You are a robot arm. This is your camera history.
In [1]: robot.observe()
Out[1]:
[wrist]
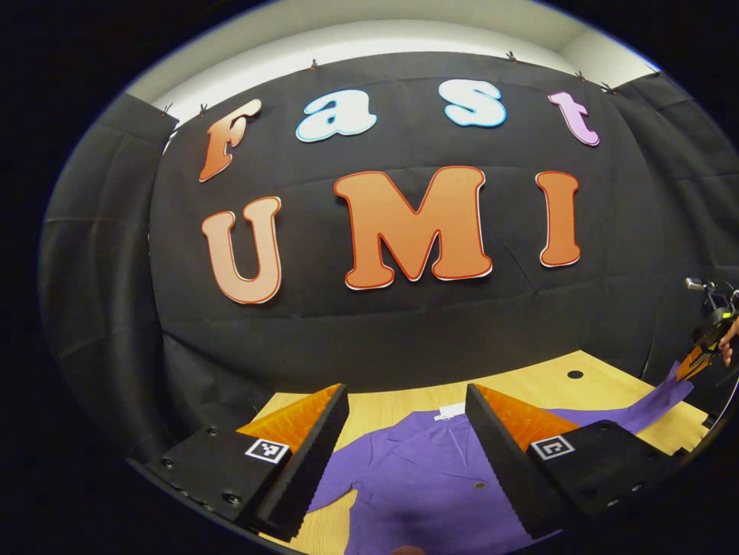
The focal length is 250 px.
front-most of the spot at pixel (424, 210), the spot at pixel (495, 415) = spot at pixel (495, 415)
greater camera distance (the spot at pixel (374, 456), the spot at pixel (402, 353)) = spot at pixel (402, 353)
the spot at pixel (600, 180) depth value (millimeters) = 499
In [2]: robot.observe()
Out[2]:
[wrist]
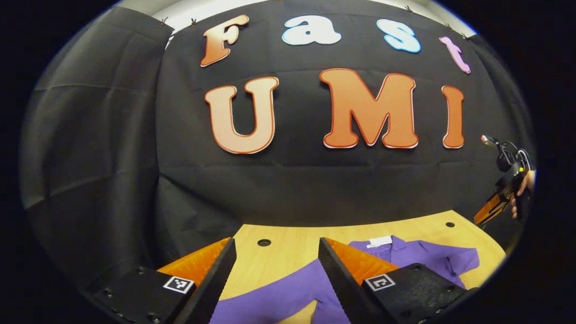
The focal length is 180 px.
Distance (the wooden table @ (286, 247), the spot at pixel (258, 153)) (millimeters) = 457
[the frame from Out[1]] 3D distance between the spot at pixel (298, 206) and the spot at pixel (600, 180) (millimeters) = 1010
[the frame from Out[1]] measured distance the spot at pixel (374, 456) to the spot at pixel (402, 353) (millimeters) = 360
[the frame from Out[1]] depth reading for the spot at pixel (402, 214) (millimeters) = 613
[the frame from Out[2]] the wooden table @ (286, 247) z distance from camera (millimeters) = 631
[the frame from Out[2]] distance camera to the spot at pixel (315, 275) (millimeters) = 425
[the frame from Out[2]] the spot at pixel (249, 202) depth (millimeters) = 775
